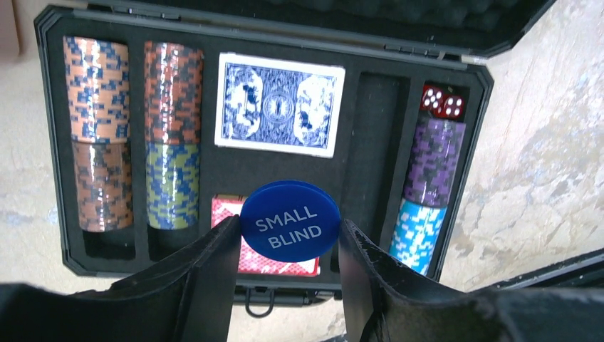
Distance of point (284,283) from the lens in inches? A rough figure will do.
11 inches
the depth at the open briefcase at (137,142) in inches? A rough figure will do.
9 inches
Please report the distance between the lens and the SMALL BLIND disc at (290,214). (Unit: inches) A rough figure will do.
6 inches
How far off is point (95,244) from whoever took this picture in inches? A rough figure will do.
10 inches
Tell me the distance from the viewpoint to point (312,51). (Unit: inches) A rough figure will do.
9 inches
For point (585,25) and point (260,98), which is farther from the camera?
point (585,25)
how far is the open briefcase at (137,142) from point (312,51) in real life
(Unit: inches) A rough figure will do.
6 inches
